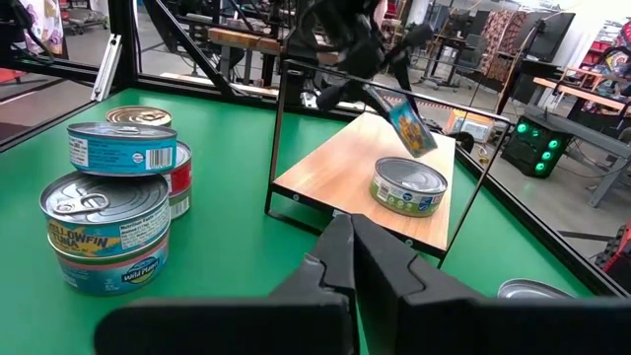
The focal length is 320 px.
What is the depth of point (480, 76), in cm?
376.1
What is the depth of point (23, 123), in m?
2.361
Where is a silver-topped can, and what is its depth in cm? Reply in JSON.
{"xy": [408, 186], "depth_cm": 34.0}
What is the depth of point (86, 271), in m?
0.232
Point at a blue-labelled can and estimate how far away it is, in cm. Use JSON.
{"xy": [112, 275], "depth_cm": 24.0}
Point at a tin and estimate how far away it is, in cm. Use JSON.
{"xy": [108, 212], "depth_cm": 22.5}
